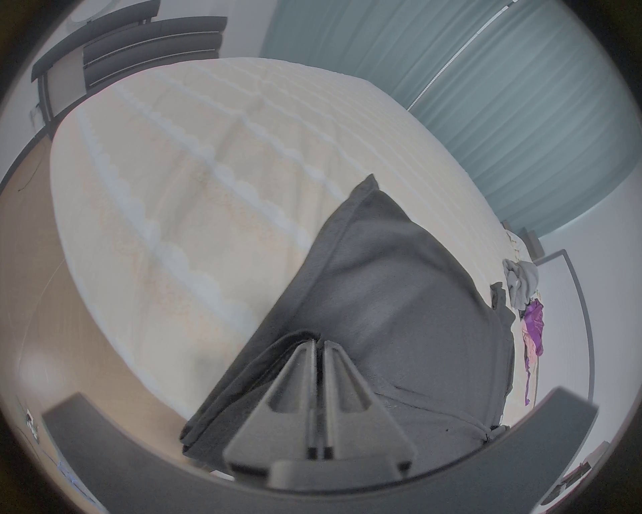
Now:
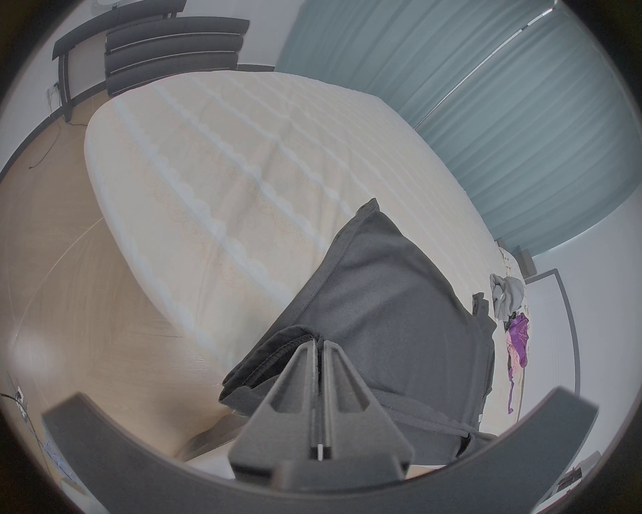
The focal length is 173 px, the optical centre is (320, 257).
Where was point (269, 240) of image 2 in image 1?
[221, 240]
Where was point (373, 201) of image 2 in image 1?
[371, 178]
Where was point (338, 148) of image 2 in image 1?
[322, 123]
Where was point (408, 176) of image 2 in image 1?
[408, 153]
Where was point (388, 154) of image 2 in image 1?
[382, 130]
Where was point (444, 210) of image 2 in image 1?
[451, 191]
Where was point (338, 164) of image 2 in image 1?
[322, 139]
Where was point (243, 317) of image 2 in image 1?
[188, 356]
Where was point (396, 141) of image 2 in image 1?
[390, 119]
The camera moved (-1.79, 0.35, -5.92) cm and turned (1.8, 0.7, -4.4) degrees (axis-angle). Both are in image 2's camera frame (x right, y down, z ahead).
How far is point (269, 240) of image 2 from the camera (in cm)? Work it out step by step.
Same point in image 1: (221, 240)
Lens distortion: too large to triangulate
Depth ≈ 16.9 cm
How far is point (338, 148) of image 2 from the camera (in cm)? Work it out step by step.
Same point in image 1: (322, 123)
Lens distortion: too large to triangulate
Depth ≈ 29.7 cm
